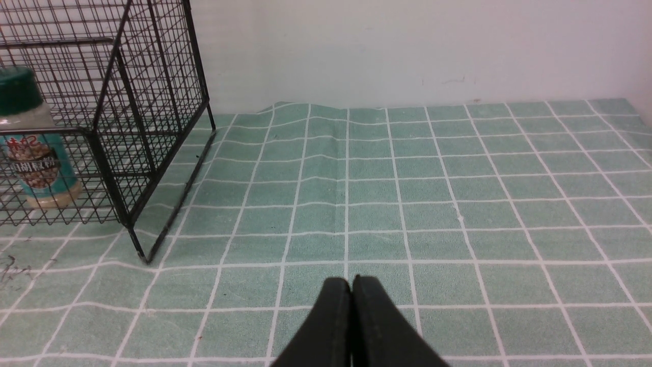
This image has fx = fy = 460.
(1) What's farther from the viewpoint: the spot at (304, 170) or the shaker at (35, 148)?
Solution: The spot at (304, 170).
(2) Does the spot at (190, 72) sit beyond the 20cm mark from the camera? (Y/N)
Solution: Y.
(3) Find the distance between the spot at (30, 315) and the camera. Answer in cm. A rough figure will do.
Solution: 33cm.
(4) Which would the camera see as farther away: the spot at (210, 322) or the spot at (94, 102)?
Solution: The spot at (94, 102).
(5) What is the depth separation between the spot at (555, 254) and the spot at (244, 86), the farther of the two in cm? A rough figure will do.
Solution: 22cm.
